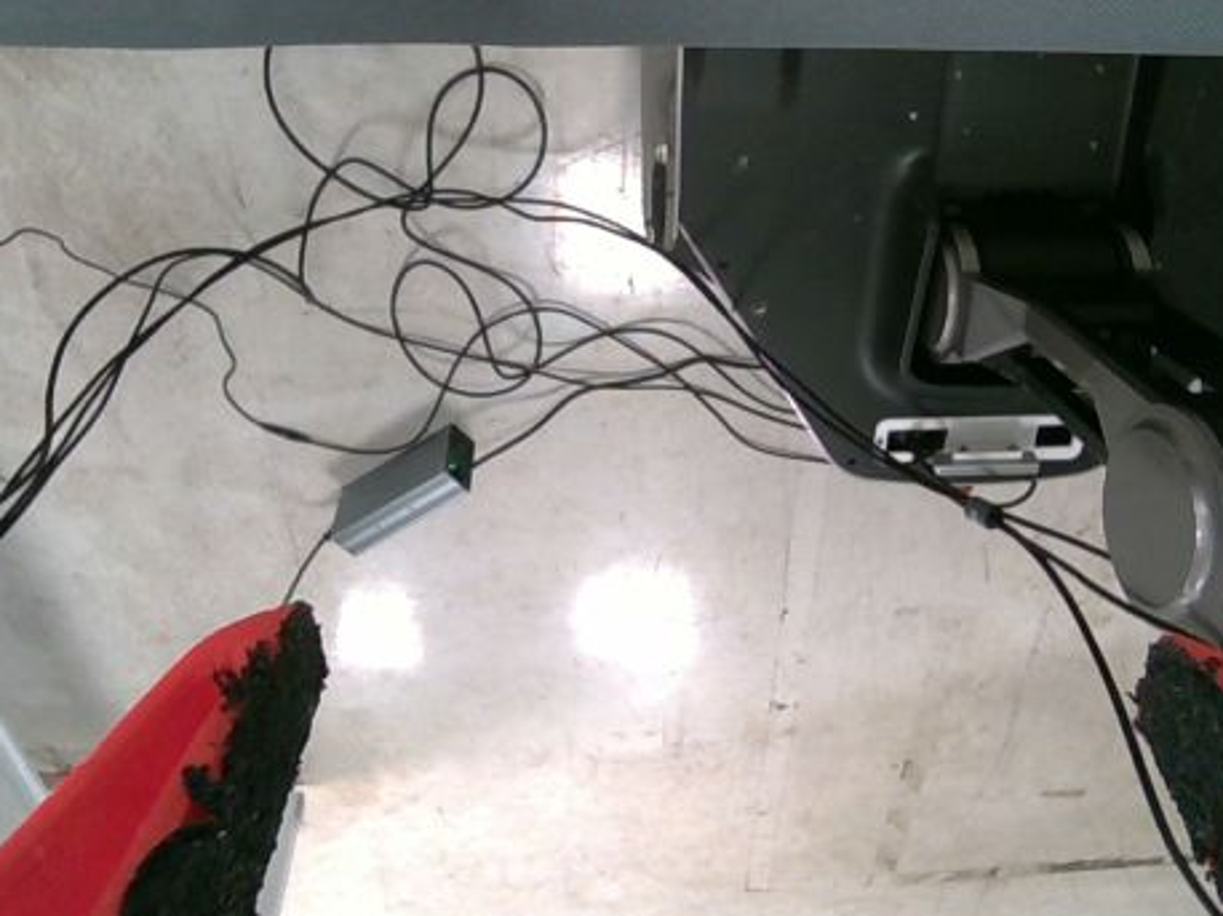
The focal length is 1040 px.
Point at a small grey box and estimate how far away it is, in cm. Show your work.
Pixel: (425, 474)
Edges: (332, 529), (473, 448)
Span in the image = √((473 − 332)² + (529 − 448)²) = 163 px
Real span ≈ 22.2 cm
Distance from the camera = focal length × real span ÷ span in the image = 1040 × 22.2 ÷ 163 = 141.6 cm
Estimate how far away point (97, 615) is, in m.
1.664
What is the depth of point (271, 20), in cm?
20.0
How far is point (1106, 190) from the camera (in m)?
0.914
